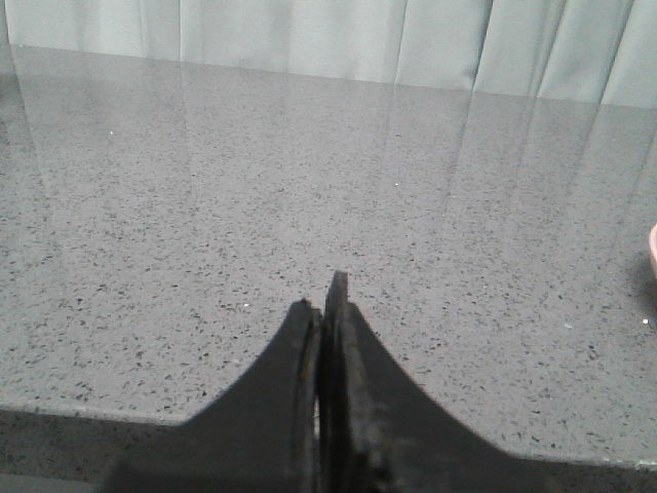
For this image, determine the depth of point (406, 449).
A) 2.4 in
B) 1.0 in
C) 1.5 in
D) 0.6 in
A
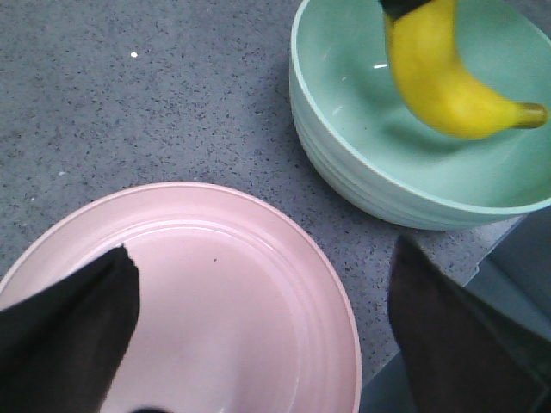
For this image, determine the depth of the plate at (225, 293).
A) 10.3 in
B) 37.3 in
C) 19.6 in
A
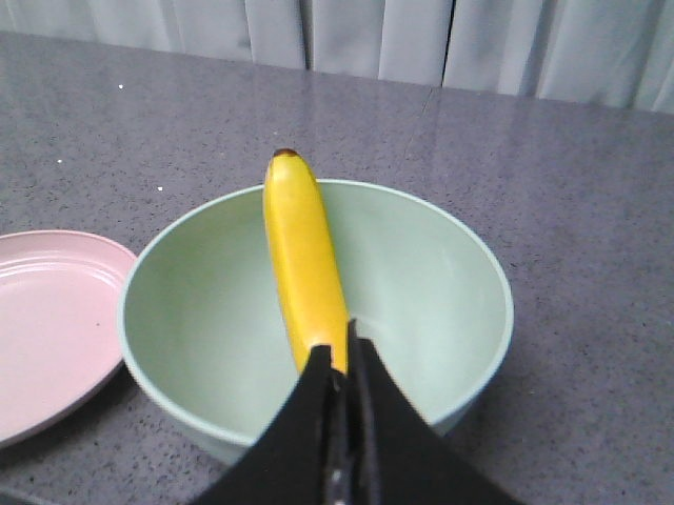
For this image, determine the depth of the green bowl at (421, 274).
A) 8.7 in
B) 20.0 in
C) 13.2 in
C
